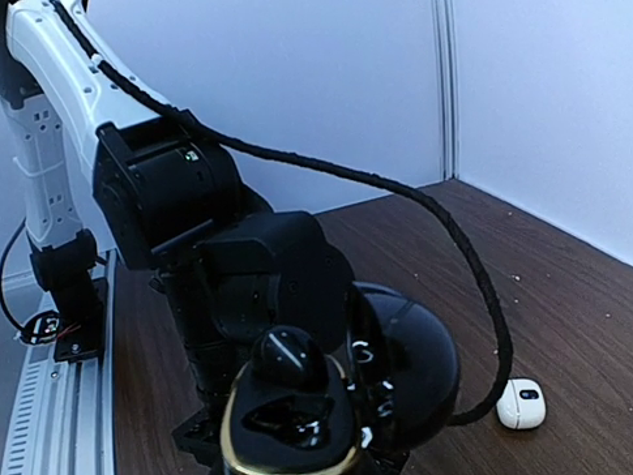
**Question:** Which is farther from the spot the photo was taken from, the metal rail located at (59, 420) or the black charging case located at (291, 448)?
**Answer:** the metal rail

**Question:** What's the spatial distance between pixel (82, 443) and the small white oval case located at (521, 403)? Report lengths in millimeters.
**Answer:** 416 mm

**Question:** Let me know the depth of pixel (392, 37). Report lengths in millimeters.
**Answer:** 813 mm

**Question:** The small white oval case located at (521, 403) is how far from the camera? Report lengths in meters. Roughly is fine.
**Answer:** 0.35 m

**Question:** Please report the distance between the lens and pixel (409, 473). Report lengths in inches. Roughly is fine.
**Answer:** 13 in

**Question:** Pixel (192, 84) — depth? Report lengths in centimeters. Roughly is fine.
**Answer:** 70 cm

